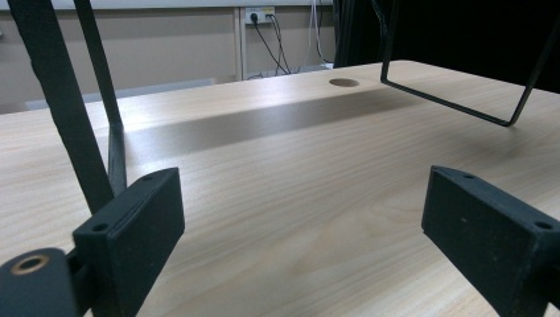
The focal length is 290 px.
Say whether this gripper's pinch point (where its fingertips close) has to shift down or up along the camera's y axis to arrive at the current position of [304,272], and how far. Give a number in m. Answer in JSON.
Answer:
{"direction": "down", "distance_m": 0.061}

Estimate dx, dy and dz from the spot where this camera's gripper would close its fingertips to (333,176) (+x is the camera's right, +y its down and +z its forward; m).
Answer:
(0.040, 0.009, 0.154)

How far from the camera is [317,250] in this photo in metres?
0.190

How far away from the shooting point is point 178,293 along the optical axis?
0.160 meters

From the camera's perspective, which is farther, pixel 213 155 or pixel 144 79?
pixel 144 79

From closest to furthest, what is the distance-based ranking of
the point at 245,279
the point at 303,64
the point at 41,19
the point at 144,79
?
1. the point at 41,19
2. the point at 245,279
3. the point at 144,79
4. the point at 303,64

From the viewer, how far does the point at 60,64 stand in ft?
0.341

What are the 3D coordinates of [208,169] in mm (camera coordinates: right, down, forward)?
(-68, 10, 274)

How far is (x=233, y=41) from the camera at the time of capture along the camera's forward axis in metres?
1.343

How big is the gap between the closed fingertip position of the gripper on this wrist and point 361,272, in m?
0.095

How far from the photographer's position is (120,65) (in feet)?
3.816

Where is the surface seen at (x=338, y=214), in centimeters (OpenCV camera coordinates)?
(4.5, 4.3, 22.1)

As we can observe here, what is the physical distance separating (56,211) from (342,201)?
0.732 ft

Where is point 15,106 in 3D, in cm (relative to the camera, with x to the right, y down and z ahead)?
(-99.7, -19.9, 107.3)

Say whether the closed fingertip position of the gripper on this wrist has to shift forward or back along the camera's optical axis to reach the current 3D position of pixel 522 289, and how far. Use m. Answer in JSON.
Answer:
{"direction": "back", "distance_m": 0.049}

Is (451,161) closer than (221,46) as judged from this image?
Yes

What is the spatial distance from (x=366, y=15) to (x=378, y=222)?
1428mm

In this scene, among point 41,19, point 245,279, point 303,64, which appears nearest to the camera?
point 41,19

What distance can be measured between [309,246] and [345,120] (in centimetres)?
22.9

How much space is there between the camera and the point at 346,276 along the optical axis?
17.1 cm

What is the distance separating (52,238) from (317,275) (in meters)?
0.180

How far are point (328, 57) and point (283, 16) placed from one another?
381mm

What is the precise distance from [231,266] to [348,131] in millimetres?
233

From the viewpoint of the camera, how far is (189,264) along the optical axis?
0.178m

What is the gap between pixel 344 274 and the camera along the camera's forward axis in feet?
0.569

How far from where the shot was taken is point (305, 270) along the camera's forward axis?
0.576ft

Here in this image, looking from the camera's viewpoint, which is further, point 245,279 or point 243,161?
point 243,161
